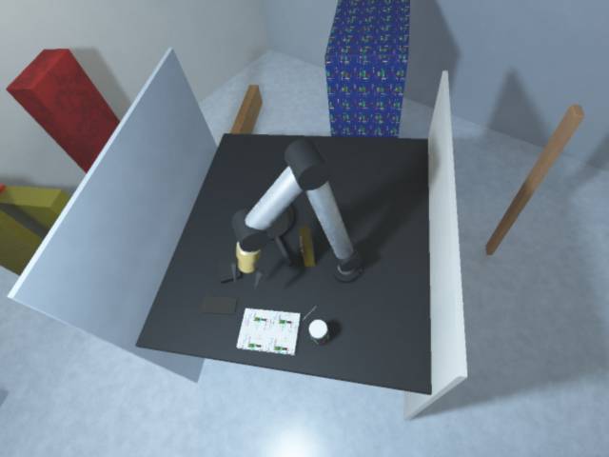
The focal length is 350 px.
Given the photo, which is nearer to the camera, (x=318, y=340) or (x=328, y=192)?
(x=328, y=192)

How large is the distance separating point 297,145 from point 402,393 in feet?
5.508

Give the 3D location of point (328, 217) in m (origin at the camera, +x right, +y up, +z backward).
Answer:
(0.072, 0.032, -1.046)

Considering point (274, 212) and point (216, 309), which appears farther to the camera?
point (216, 309)

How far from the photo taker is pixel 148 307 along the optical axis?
1.612m

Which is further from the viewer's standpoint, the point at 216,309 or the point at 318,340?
the point at 216,309

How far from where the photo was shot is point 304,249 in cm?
137.8

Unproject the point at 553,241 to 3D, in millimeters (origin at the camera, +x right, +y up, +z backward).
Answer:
(1661, -86, -2349)

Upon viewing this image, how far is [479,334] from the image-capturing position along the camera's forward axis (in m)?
2.090

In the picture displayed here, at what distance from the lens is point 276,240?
1.537 m

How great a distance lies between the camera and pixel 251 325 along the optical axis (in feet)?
4.494

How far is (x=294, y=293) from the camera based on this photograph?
1438 mm

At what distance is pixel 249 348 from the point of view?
1.334 m

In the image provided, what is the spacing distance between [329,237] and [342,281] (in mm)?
322

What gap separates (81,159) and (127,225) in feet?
4.110

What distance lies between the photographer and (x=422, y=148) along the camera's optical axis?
1.779m

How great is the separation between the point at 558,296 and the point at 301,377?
5.377 feet
